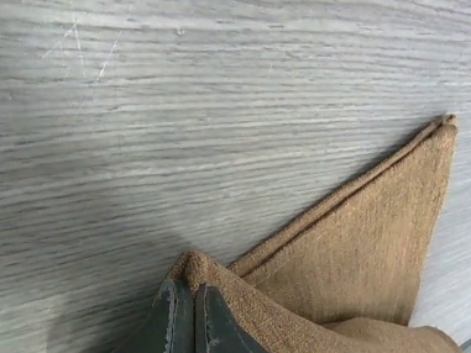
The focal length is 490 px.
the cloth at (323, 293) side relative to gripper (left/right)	right
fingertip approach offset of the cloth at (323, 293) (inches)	1.3
